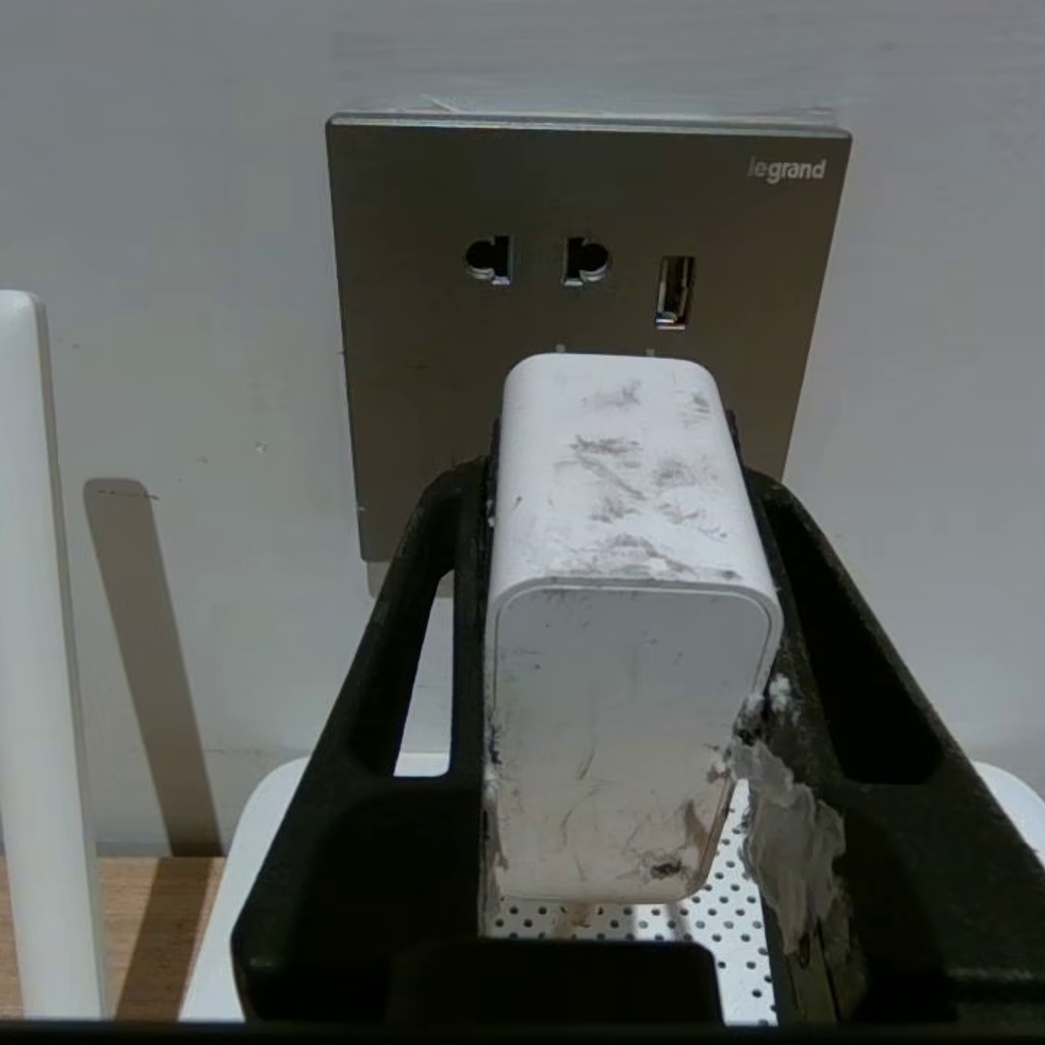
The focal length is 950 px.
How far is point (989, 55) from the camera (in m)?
0.15
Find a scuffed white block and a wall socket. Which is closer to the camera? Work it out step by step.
Scuffed white block: at (634, 607), depth ≈ 8.5 cm
Wall socket: at (544, 234), depth ≈ 15.4 cm
Comparison: 8.5 < 15.4
Closer to the camera: scuffed white block
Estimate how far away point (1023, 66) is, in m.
0.15
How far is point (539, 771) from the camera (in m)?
0.10
